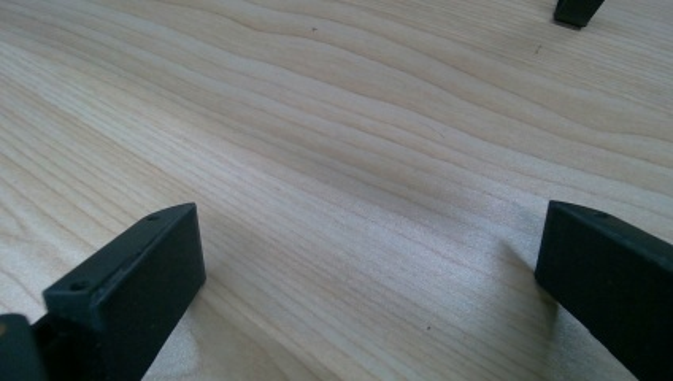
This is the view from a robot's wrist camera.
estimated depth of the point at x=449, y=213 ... 0.07 m.
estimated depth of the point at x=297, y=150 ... 0.07 m.
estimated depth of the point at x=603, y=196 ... 0.06 m.
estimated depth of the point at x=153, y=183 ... 0.07 m.
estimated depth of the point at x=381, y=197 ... 0.07 m.
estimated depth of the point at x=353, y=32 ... 0.09 m.
